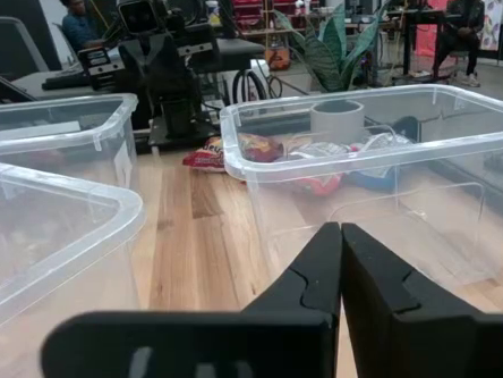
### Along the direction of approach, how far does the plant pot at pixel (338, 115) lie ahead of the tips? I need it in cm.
approx. 31.3 centimeters

